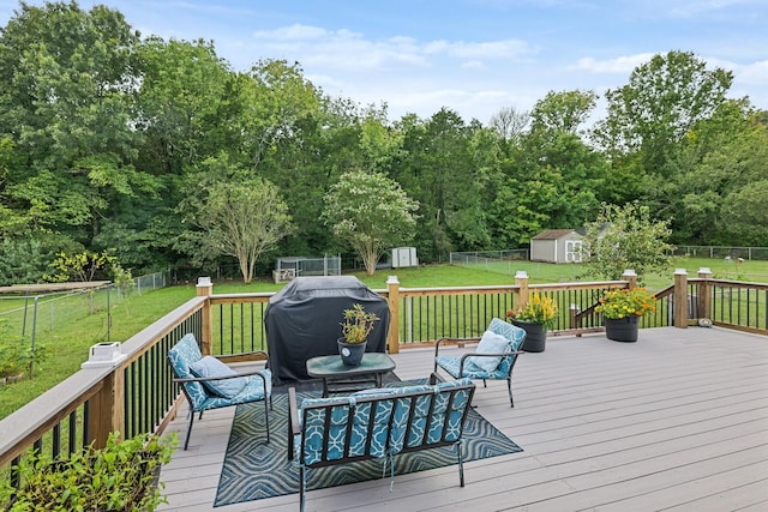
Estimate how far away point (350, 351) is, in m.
3.416
